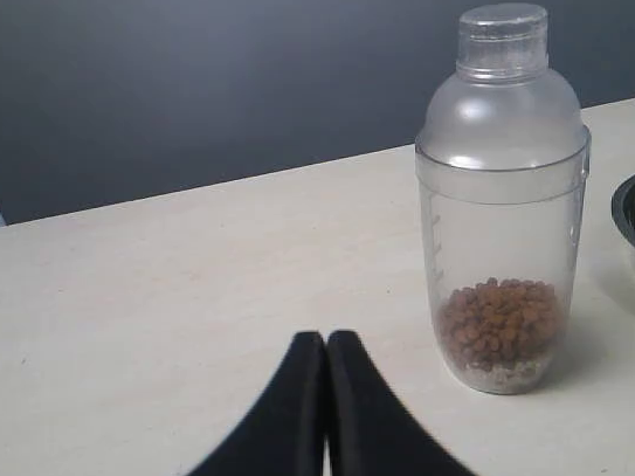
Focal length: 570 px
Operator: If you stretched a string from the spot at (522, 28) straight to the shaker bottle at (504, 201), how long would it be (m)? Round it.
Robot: 0.08 m
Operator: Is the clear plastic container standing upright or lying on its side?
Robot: The clear container is standing upright.
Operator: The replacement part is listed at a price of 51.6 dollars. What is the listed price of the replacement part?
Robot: The replacement part is listed at 51.6 dollars.
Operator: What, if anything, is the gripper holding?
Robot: The gripper is not holding anything.
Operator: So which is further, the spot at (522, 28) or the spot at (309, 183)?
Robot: The spot at (309, 183)
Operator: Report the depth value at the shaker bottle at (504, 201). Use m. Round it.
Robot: 0.28 m
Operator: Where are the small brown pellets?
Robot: Inside the clear container
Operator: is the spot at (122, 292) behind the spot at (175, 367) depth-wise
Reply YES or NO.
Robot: YES
